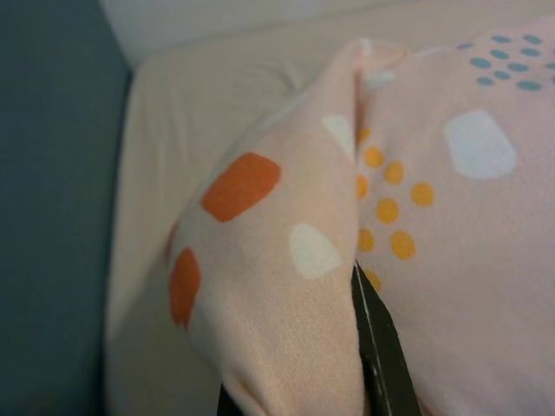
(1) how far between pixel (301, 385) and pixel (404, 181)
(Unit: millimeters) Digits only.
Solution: 67
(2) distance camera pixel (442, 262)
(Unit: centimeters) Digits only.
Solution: 9.5
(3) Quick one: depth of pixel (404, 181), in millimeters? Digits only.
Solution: 105
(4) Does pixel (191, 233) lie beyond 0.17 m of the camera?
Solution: nope
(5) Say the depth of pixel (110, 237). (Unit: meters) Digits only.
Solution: 0.550
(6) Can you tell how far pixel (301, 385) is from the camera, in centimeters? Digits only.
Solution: 6.2
